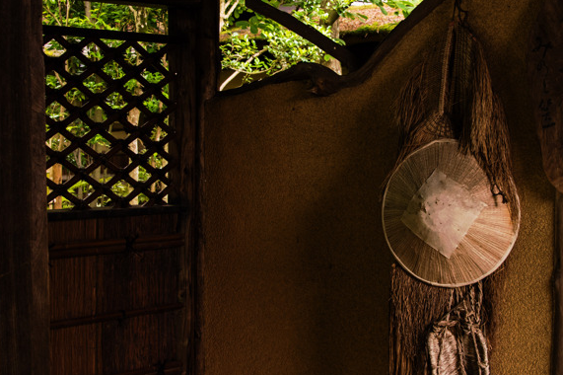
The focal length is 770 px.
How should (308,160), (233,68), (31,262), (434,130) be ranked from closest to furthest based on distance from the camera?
(31,262)
(434,130)
(308,160)
(233,68)

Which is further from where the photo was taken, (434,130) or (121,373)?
(121,373)

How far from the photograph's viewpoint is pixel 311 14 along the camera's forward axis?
7637mm

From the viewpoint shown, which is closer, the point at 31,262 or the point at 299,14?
the point at 31,262

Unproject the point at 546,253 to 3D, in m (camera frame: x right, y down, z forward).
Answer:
(0.82, 0.20, 2.38)

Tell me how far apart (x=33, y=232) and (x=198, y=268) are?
108 inches

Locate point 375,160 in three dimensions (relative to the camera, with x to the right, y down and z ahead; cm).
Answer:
(37, -11, 301)

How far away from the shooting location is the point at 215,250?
374cm

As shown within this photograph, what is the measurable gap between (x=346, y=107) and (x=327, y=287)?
2.50 ft

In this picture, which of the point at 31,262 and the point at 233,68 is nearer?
the point at 31,262

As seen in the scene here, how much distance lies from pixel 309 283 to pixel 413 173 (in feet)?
3.64

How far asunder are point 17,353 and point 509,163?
1736 millimetres

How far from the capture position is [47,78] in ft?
17.9

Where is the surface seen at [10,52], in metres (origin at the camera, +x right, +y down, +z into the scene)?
(-0.35, -0.18, 1.02)

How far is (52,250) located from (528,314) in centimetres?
190

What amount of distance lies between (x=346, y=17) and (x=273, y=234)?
17.9 ft

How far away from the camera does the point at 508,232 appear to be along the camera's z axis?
7.57ft

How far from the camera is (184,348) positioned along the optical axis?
3761 millimetres

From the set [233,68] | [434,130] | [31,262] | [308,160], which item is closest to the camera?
[31,262]

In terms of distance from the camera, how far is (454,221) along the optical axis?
2.29m

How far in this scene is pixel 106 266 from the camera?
3.47 meters

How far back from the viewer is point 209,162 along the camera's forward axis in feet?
12.4

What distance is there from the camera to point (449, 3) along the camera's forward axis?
2.68m
